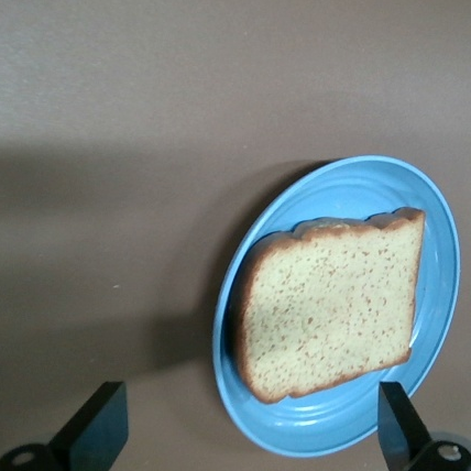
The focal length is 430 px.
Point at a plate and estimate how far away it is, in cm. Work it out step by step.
Position in the image: (319, 423)
Endpoints: (264, 448), (407, 162)
Span in pixels = √((407 - 264)² + (448 - 162)²) = 320 px
True span ≈ 19.7 cm
Distance from the camera = focal length · true span / span in pixels = 430 · 19.7 / 320 = 26.5 cm
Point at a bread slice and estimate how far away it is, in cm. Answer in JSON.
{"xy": [322, 302], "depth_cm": 25.7}
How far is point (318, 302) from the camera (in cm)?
25.6
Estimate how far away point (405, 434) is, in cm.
11.5
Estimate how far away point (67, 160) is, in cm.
19.0
